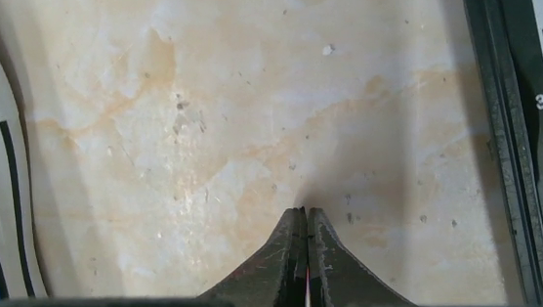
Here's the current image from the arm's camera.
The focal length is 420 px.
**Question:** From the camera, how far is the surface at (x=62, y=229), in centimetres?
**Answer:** approximately 18.9 cm

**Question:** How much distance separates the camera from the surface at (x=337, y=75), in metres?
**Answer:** approximately 0.138 m

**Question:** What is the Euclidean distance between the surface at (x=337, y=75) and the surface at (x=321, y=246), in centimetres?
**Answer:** approximately 6.1 cm

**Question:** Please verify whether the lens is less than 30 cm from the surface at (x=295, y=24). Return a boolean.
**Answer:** true

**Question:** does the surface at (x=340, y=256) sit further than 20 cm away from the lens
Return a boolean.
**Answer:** false

